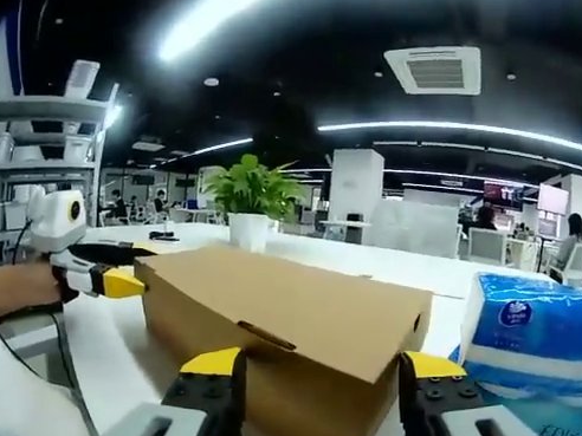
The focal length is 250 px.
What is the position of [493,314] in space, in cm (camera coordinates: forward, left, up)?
(8.4, -9.8, -4.5)

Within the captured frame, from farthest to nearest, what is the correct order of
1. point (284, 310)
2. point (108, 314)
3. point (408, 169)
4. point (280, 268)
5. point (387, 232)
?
point (408, 169)
point (387, 232)
point (108, 314)
point (280, 268)
point (284, 310)

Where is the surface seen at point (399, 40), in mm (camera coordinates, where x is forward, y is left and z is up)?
(1786, -971, 1765)

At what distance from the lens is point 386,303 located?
0.15 metres

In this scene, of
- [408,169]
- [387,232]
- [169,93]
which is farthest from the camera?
[408,169]

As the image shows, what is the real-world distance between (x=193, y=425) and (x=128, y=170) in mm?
6725

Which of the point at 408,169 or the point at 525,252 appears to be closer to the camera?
the point at 525,252

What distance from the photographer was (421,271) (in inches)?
26.39

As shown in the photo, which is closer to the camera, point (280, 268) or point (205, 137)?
point (280, 268)

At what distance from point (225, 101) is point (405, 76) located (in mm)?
2622

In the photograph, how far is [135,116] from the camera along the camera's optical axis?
368.1 cm

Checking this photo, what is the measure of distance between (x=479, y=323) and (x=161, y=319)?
253 mm

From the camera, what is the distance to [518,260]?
3083mm

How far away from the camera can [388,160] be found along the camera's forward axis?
5.25 meters

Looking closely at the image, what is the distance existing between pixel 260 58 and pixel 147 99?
209.1 cm

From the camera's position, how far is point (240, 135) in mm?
4970

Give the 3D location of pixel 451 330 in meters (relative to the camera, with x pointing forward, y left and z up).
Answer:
(0.281, -0.234, -0.161)

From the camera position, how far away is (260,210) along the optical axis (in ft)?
2.77

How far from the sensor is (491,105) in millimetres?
2255

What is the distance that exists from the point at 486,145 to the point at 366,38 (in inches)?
141.10

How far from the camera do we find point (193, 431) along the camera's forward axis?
46mm

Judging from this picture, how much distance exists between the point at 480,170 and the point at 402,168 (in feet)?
6.27

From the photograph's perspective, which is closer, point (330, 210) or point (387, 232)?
point (387, 232)
